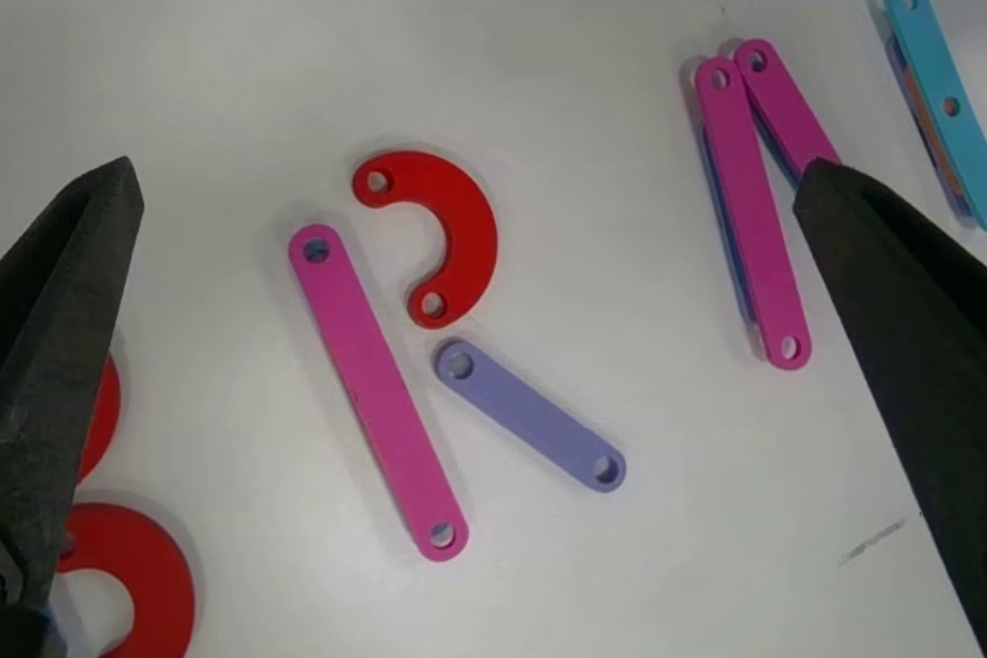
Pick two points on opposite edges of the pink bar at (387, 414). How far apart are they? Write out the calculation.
Real size: about 13.0 cm
Edges: (304, 229), (451, 557)
Apparent size = sqrt((451 - 304)^2 + (557 - 229)^2) = 359 px
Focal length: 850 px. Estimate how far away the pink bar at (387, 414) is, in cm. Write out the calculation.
Distance = focal length * real size / apparent size = 850 * 13.0 / 359 = 30.8 cm
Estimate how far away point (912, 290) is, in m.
0.095
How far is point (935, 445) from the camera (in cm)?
9.3
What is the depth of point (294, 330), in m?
0.311
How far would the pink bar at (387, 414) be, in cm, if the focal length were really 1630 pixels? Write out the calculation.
Distance = focal length * real size / apparent size = 1630 * 13.0 / 359 = 59.0 cm
